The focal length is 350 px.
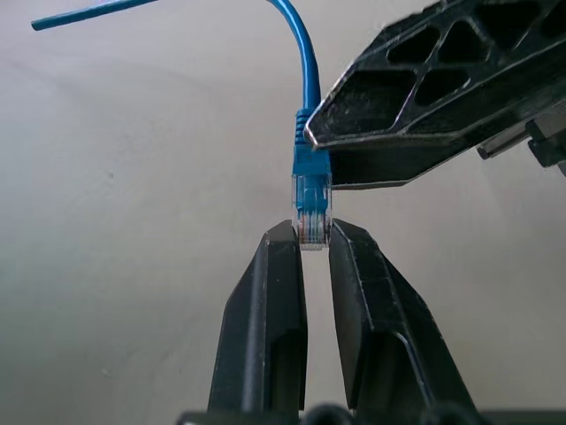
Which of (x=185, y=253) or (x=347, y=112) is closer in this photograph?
(x=347, y=112)

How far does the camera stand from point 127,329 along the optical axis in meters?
0.100

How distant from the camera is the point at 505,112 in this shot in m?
0.075

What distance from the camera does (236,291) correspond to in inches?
2.73

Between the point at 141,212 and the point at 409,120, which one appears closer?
the point at 409,120

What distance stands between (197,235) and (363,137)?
0.077m

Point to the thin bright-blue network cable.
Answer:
[311, 177]

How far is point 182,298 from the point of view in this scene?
4.33 inches

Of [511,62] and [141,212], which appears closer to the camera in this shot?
[511,62]

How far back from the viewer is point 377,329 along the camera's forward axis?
60 mm

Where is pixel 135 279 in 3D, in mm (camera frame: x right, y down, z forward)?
(-48, 21, 112)

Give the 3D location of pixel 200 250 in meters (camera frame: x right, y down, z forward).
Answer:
(-0.030, 0.013, 0.125)

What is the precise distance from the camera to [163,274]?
0.115m

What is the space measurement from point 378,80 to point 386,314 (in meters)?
0.048

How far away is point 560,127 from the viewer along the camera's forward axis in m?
0.077

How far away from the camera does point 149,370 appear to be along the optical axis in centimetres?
9.4

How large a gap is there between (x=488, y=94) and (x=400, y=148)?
0.065ft

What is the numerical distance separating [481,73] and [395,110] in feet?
0.057
